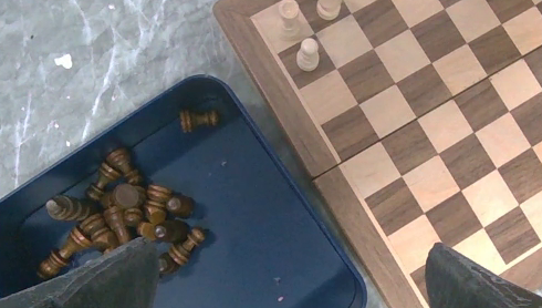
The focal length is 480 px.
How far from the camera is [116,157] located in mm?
339

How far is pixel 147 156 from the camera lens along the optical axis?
1.161ft

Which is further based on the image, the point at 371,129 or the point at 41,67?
the point at 41,67

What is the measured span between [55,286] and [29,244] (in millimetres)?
270

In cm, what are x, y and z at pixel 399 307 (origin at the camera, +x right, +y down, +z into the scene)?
(8.7, 10.3, 30.8)

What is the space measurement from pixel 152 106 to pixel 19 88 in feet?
0.41

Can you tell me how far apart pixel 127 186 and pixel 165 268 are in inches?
2.36

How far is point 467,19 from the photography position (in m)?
0.34

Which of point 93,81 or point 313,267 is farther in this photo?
point 93,81

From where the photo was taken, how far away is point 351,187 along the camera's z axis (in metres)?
0.32

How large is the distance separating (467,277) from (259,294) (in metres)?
0.25

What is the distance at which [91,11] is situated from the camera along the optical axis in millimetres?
378

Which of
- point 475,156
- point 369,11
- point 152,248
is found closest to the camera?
point 152,248

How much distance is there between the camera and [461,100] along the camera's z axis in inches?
13.10

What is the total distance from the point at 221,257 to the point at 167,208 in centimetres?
5.2

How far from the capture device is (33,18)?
1.241ft

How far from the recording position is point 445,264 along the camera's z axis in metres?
0.12

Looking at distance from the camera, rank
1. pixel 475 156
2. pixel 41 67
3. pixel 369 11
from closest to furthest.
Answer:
1. pixel 475 156
2. pixel 369 11
3. pixel 41 67

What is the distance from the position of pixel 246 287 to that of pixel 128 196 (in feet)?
0.33

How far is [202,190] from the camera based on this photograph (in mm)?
349

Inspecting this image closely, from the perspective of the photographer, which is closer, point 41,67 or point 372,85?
point 372,85

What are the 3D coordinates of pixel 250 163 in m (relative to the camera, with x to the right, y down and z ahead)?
(-0.014, 0.007, 0.350)

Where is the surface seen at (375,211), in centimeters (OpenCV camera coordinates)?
(7.2, 3.9, 32.0)
